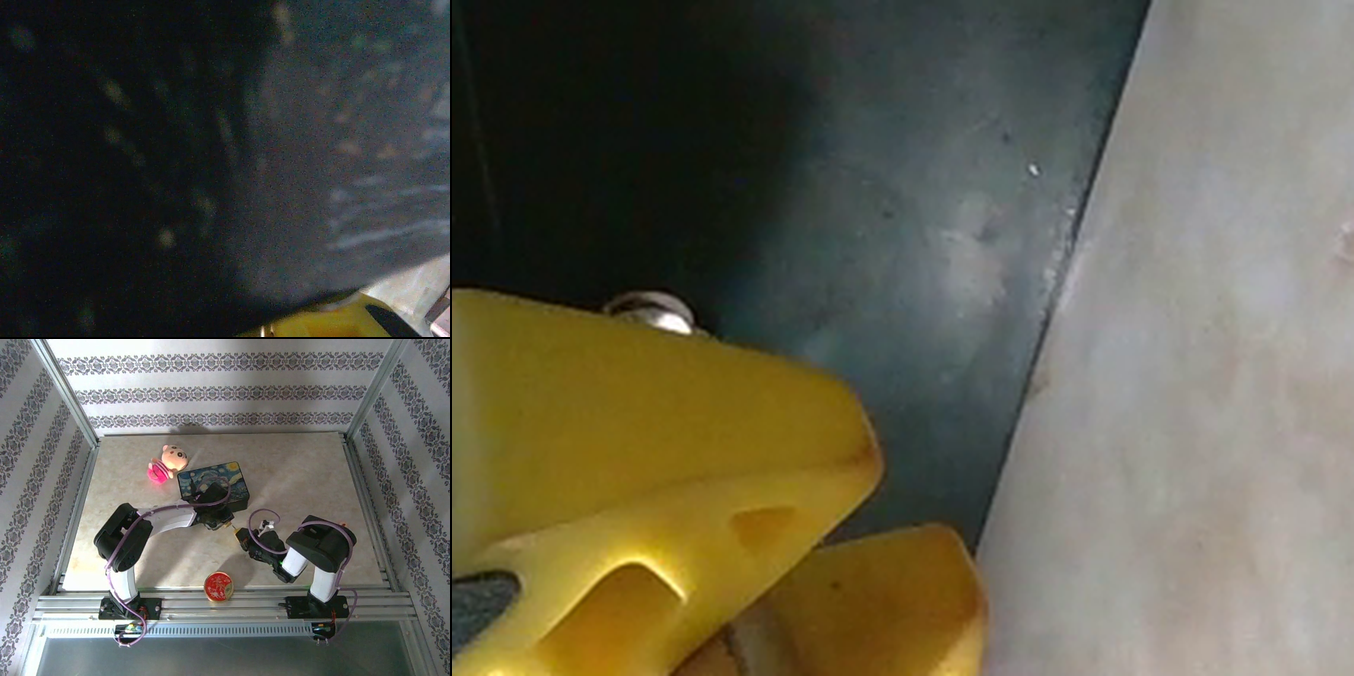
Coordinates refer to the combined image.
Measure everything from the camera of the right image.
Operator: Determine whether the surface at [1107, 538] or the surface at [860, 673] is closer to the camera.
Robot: surface at [860, 673]
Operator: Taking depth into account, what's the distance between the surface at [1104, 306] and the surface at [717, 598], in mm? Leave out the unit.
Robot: 72
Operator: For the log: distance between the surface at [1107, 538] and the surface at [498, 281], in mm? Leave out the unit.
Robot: 82
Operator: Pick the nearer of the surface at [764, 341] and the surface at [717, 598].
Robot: surface at [717, 598]
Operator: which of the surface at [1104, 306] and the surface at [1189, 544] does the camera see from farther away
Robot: surface at [1104, 306]
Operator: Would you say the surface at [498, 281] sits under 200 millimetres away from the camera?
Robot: Yes.
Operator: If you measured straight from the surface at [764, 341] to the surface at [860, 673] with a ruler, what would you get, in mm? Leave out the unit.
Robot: 58
